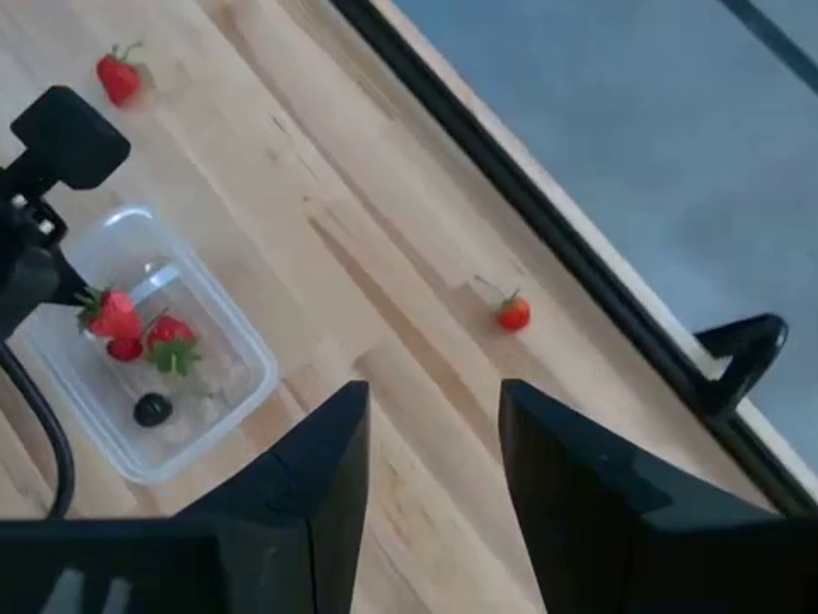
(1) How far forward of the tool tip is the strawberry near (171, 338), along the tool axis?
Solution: Around 26.5 cm to go.
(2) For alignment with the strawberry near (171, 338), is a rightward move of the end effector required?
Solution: No
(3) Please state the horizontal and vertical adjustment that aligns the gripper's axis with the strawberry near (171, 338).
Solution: It's 16.7 cm to the left and 10.3 cm down.
